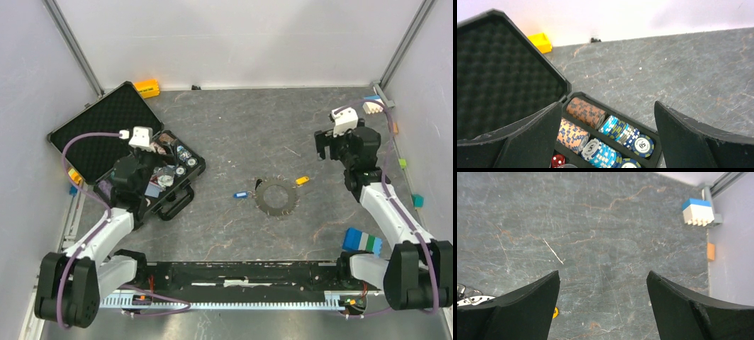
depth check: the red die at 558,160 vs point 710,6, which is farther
Point 710,6
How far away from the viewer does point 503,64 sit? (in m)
0.304 metres
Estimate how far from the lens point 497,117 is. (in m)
0.275 metres
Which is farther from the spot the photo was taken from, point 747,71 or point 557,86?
Point 747,71
